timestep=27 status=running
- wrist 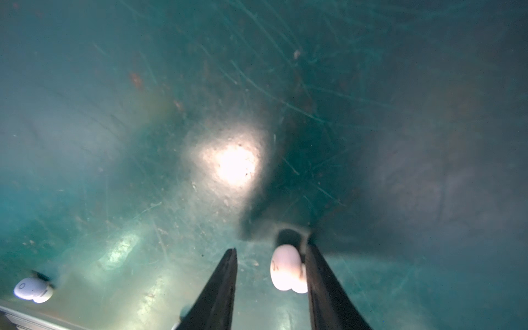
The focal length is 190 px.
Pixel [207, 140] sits 0.083 meters from the camera.
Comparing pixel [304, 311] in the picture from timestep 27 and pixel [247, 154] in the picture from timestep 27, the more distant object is pixel [304, 311] in the picture from timestep 27.
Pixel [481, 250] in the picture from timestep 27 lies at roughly 0.079 meters from the camera.
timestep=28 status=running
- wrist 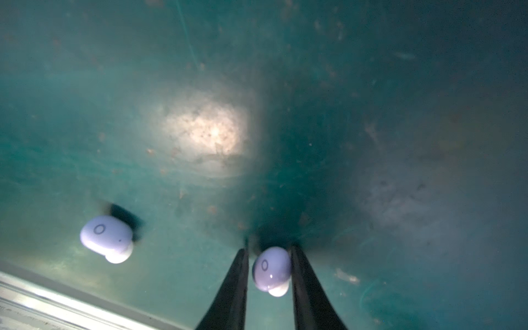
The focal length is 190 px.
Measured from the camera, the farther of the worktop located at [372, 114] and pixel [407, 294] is pixel [407, 294].
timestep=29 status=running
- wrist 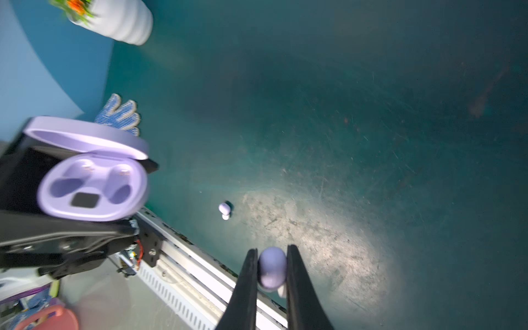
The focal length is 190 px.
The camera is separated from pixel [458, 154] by 0.212 meters.
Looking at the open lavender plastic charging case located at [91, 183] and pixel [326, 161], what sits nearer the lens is the open lavender plastic charging case located at [91, 183].
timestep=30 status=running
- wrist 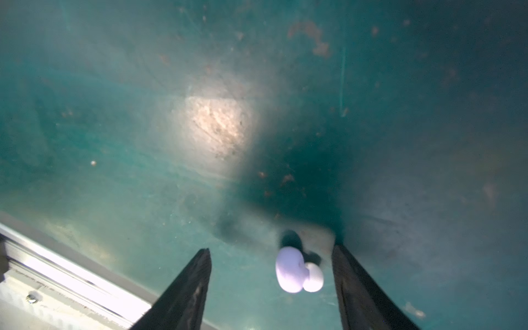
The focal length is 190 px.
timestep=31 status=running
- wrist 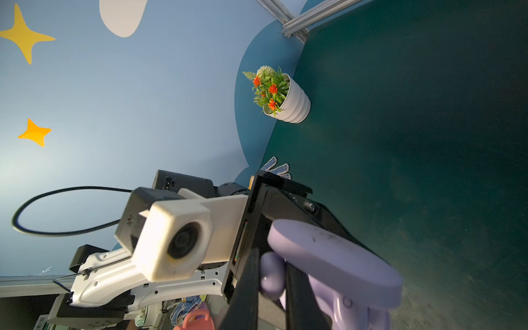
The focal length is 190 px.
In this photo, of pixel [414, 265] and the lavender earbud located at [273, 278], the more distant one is pixel [414, 265].
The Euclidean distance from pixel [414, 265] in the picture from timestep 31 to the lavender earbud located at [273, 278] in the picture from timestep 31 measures 0.347 meters.
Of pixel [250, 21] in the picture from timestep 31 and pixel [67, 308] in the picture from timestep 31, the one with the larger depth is pixel [250, 21] in the picture from timestep 31.
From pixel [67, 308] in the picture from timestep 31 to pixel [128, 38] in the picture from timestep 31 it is 0.576 meters.
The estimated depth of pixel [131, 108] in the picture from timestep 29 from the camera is 0.473 meters.
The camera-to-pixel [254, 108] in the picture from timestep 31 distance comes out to 0.732 meters.
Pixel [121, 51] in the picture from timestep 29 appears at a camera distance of 0.514 meters.
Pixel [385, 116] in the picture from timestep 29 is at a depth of 0.243 meters.
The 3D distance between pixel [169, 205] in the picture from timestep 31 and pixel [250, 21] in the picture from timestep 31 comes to 0.726 meters.
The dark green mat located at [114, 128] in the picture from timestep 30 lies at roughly 0.088 meters from the camera.
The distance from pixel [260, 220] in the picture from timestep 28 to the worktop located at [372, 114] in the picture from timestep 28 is 0.063 meters.
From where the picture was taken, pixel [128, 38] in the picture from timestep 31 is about 0.518 meters away.
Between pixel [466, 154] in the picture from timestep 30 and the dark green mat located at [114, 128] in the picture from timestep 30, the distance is 0.147 meters.
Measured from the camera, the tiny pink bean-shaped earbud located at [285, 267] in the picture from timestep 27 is 0.091 meters away.
